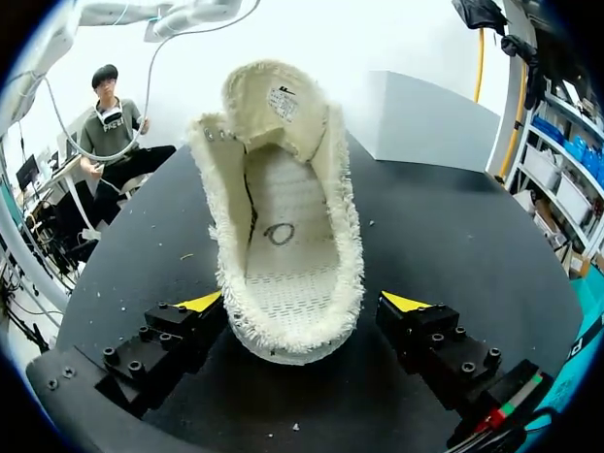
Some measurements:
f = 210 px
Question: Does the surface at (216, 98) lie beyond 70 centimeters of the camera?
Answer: Yes.

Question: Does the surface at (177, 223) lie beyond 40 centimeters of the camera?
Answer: No.

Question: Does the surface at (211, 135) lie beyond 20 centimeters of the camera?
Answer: No.

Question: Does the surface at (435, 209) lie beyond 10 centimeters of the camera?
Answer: Yes.

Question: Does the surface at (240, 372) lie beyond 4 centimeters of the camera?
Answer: Yes.

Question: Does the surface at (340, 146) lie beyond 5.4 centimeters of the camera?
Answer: Yes.

